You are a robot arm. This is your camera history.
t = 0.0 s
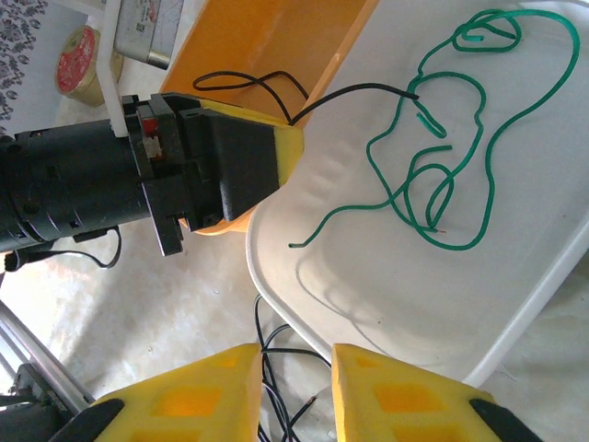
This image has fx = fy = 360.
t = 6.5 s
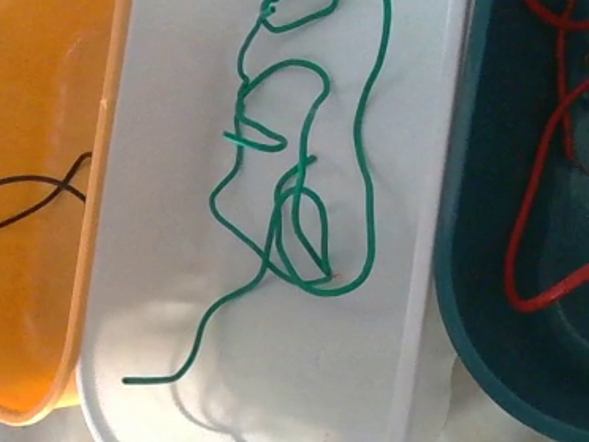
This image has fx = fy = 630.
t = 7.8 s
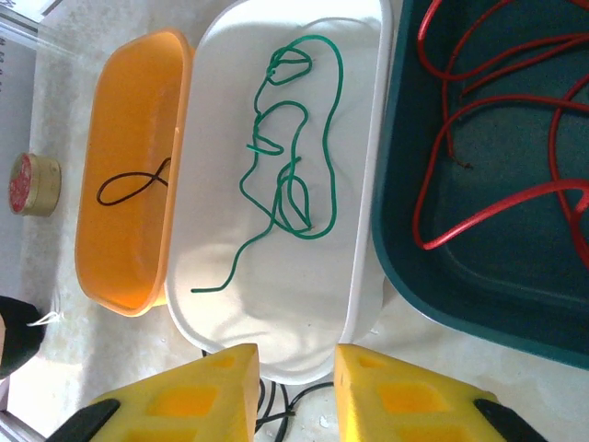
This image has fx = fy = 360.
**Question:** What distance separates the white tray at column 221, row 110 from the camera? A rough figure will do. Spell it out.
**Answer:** Thirty centimetres.

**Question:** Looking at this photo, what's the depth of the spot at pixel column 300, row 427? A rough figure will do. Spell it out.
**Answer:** Twenty-seven centimetres.

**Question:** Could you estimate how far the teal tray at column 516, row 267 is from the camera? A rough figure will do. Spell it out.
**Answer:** Nineteen centimetres.

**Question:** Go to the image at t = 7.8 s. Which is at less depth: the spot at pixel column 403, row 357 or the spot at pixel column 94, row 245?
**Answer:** The spot at pixel column 403, row 357.

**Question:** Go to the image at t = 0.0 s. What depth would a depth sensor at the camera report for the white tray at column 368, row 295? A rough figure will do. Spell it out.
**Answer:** Twenty-six centimetres.

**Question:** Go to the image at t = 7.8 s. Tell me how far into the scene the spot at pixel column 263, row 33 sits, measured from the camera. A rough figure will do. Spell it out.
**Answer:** Twenty-nine centimetres.

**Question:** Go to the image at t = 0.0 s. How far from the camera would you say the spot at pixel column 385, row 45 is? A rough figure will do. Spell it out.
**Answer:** Twenty-eight centimetres.

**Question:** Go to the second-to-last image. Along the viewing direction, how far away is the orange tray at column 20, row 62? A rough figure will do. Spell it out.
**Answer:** Forty-one centimetres.

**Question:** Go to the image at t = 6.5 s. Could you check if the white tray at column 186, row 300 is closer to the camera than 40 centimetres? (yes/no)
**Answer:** Yes.

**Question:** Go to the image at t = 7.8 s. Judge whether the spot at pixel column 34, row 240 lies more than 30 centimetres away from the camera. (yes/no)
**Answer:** Yes.

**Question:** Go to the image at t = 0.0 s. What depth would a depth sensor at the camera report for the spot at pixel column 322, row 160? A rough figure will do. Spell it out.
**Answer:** Twenty-eight centimetres.

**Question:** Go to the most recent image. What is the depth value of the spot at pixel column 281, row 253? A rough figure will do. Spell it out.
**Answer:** Twenty-nine centimetres.

